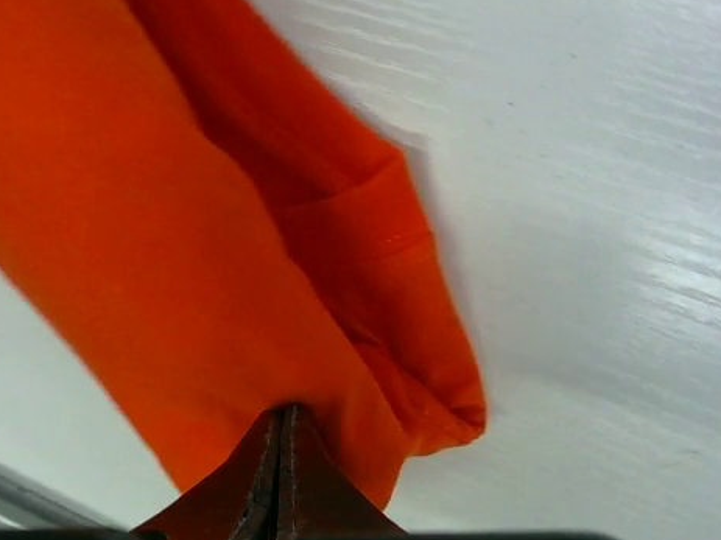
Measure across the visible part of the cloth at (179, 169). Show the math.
Real size ≈ 8.8 cm
Opposite edges: (26, 298), (304, 65)
Apparent size = √((304 - 26)² + (298 - 65)²) = 363 px
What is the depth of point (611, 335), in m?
0.157
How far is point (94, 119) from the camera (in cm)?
12.9
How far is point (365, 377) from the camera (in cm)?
14.4
